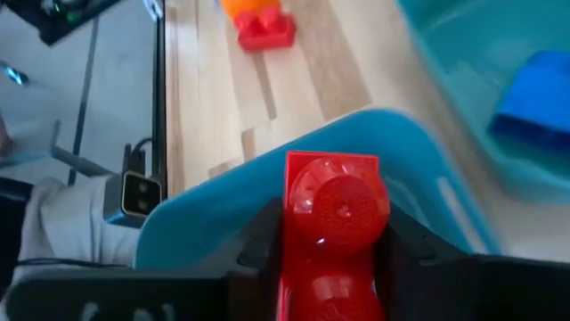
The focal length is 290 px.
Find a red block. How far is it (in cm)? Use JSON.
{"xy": [268, 28], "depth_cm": 30.4}
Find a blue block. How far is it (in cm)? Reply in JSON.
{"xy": [531, 119], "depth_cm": 17.4}
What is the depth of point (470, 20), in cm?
24.5
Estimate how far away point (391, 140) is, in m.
0.181
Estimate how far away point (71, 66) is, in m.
2.210
